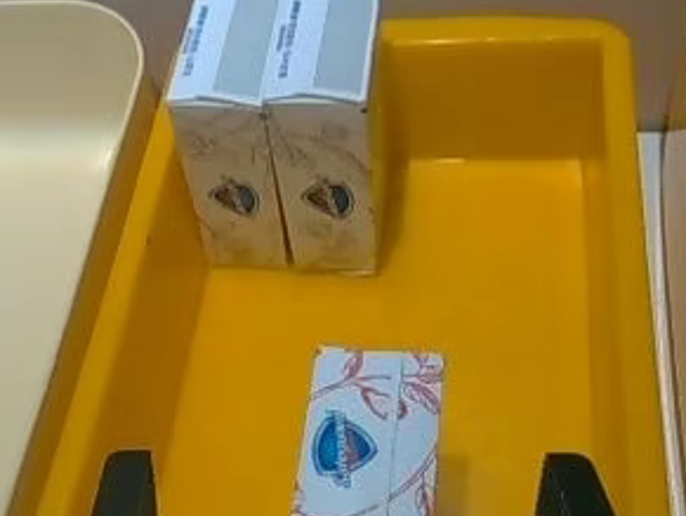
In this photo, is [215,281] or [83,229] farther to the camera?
[83,229]

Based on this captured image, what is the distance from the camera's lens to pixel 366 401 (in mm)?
241

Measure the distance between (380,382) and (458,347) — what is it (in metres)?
0.13

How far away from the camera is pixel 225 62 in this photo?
327 mm

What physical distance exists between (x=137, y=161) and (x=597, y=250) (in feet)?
0.58

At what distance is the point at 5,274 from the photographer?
1.366 feet

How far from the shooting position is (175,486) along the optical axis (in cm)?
34.4

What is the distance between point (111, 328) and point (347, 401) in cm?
10.2

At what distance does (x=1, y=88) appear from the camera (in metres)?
0.44

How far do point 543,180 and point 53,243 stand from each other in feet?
0.73

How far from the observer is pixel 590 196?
0.39 meters

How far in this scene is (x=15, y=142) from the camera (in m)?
0.46

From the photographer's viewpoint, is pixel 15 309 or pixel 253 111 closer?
pixel 253 111

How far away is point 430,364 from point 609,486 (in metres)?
0.09

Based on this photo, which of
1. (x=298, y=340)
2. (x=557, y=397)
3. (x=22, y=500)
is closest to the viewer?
(x=22, y=500)

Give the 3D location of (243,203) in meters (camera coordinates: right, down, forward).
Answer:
(-0.039, -0.021, 0.360)

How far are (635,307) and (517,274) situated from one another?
96 millimetres

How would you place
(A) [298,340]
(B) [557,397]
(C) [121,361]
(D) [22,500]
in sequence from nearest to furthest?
(D) [22,500] → (C) [121,361] → (B) [557,397] → (A) [298,340]

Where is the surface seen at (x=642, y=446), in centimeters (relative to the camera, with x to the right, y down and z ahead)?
(8.3, 5.3, 26.2)

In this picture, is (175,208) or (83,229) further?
(83,229)

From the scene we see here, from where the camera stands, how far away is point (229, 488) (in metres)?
0.34

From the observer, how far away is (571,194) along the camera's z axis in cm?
40.3

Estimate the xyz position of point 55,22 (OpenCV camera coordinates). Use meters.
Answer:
(-0.127, -0.104, 0.407)
